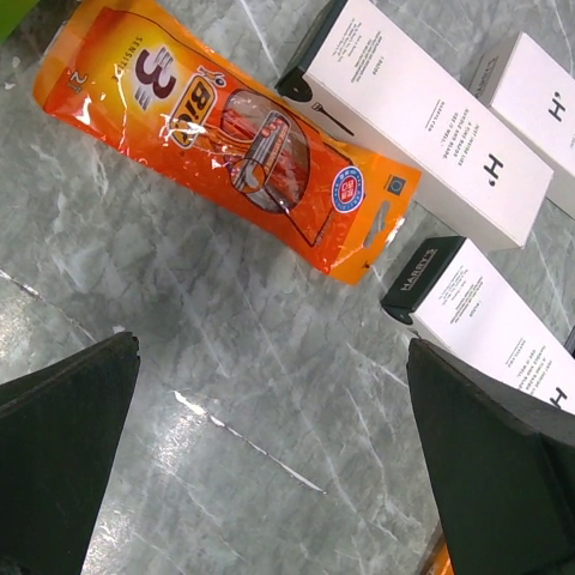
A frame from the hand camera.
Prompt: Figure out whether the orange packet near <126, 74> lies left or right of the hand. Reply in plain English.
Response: Measured against the claw, the orange packet near <126, 74> lies left.

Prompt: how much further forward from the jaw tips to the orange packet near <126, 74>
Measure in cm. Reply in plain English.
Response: Measured along the approach axis, the fingertips are short of the orange packet near <126, 74> by 12.4 cm.

